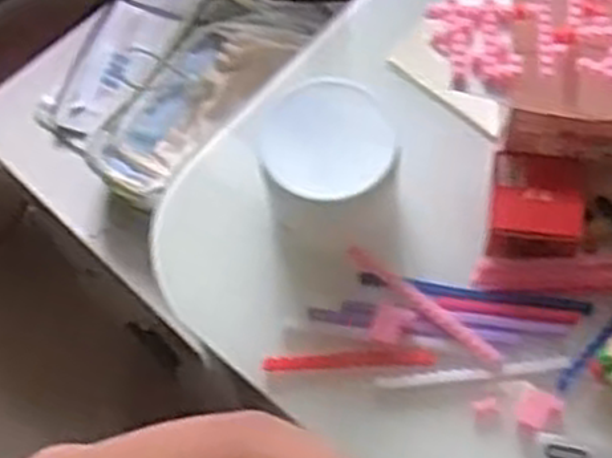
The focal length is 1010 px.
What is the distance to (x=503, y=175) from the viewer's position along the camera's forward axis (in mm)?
572

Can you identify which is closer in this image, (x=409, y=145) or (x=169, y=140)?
(x=409, y=145)

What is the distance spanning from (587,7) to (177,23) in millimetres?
414

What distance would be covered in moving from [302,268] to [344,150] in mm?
82

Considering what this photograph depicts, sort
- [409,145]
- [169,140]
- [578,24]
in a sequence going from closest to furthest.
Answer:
[578,24]
[409,145]
[169,140]

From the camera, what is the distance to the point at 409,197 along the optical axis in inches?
27.94

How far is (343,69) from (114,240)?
0.912 ft

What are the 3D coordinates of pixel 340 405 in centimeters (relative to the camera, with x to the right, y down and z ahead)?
(2.0, 9.9, 57.4)

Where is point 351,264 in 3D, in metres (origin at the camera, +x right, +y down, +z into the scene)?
(0.027, 0.021, 0.601)

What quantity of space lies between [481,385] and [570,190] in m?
0.124

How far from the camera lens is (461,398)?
1.843 ft

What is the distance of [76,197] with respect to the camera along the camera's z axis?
840mm

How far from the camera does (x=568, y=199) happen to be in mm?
572

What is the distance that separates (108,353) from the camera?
149.9cm

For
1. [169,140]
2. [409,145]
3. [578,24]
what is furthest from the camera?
[169,140]

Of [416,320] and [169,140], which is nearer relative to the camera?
[416,320]

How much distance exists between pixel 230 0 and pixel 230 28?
2.5 cm

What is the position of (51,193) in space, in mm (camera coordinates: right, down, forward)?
(-204, -29, 839)

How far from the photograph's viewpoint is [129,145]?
805 mm

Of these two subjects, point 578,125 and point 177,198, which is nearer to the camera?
point 578,125

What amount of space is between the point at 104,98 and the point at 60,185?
0.260ft

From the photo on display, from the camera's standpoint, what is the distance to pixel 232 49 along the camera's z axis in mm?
821

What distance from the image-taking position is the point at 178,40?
847 mm
